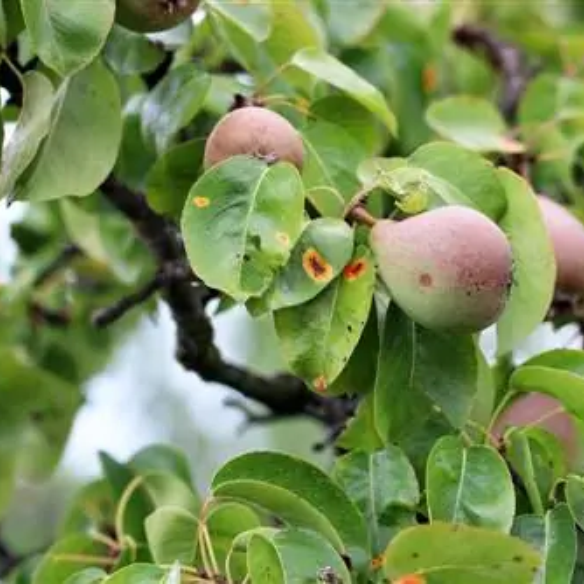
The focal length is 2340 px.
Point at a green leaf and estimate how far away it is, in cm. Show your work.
Location: (525, 263)
Edges: (523, 179), (523, 340)
Apparent span = 340 - 179 = 161 px
Physical span ≈ 7.0 cm
Depth = focal length · physical span / apparent span = 2340 · 7.0 / 161 = 101.7 cm
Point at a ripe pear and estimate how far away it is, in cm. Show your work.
Location: (444, 268)
Edges: (371, 231), (506, 298)
Apparent span = √((506 - 371)² + (298 - 231)²) = 151 px
Physical span ≈ 6.0 cm
Depth = focal length · physical span / apparent span = 2340 · 6.0 / 151 = 93.0 cm
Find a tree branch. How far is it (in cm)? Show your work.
Location: (200, 322)
Edges: (102, 186), (329, 425)
Apparent span = √((329 - 102)² + (425 - 186)²) = 330 px
Physical span ≈ 16.4 cm
Depth = focal length · physical span / apparent span = 2340 · 16.4 / 330 = 116.3 cm
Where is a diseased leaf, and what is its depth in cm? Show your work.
Location: (242, 224)
Edges: (221, 289), (264, 163)
Apparent span = √((264 - 221)² + (289 - 163)²) = 133 px
Physical span ≈ 5.4 cm
Depth = focal length · physical span / apparent span = 2340 · 5.4 / 133 = 95.0 cm
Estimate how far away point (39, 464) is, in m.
1.323
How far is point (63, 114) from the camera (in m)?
1.003
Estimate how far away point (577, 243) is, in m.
1.110
